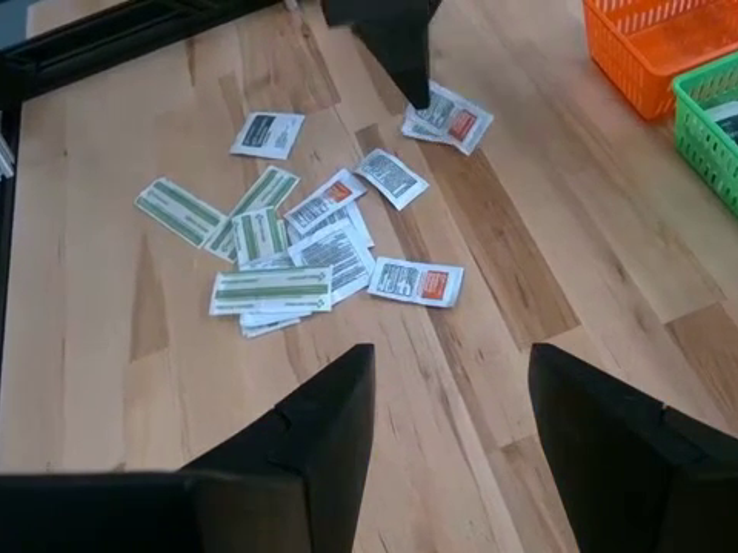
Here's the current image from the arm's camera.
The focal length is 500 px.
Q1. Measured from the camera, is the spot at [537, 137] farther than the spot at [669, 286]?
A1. yes

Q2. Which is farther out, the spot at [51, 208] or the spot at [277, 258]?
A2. spot at [51, 208]

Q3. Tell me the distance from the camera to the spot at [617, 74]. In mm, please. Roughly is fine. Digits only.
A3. 368

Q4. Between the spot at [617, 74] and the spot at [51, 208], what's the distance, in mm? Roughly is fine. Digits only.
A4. 496

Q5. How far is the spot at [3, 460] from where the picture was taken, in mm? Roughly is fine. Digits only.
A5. 361

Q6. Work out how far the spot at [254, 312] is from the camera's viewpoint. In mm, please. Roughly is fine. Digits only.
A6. 359

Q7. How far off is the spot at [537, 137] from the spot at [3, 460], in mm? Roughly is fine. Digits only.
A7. 449

